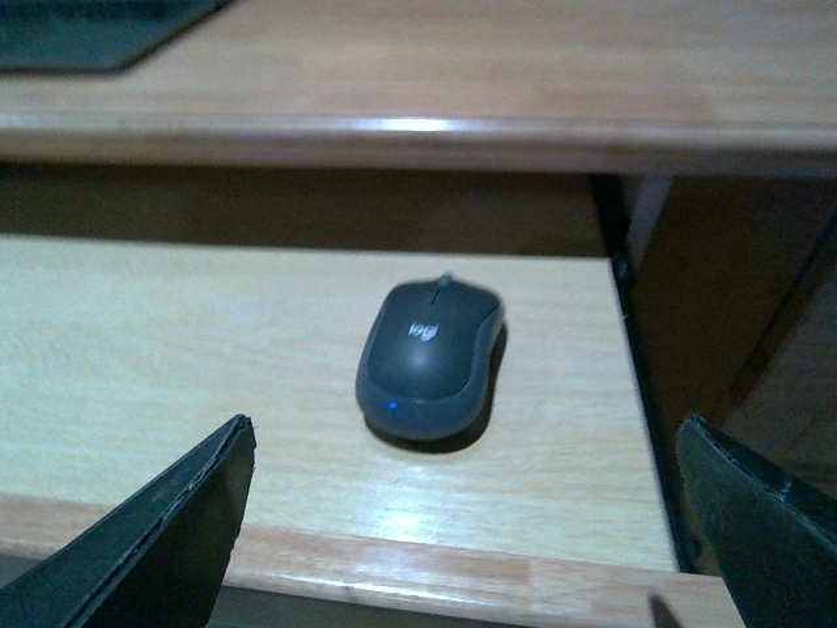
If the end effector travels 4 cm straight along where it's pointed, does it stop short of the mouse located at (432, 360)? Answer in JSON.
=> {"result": true}
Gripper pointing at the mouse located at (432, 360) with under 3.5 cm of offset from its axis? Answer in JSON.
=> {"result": false}
